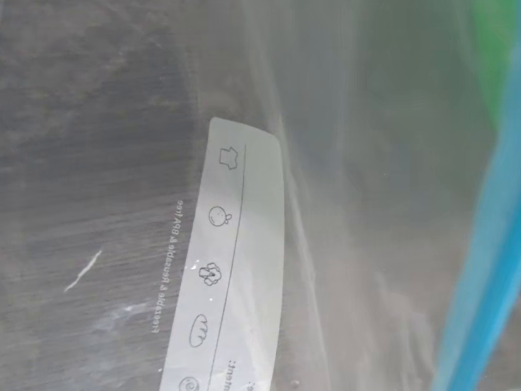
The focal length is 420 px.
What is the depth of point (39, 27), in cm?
18.2
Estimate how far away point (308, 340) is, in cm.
21.2
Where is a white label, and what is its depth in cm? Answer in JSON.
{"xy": [214, 385], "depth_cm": 20.3}
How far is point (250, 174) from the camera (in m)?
0.203
